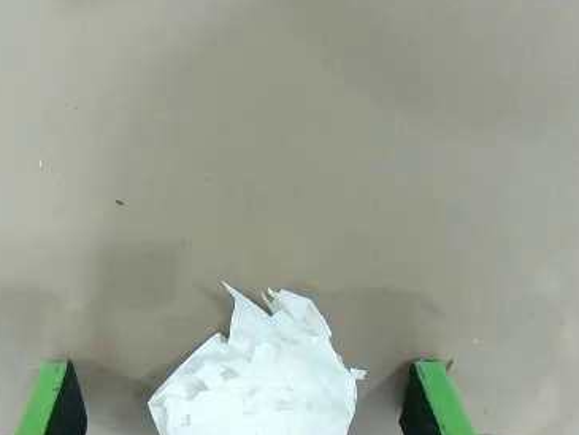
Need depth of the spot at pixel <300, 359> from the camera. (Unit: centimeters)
12.9 cm.
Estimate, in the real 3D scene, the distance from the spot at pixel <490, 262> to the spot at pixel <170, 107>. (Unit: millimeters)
76 mm.
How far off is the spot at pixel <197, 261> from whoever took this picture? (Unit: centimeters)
12.3 cm.
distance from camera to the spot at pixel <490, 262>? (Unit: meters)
0.123 m.
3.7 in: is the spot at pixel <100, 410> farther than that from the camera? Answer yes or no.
Yes.
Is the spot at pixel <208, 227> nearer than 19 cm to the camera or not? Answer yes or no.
Yes.
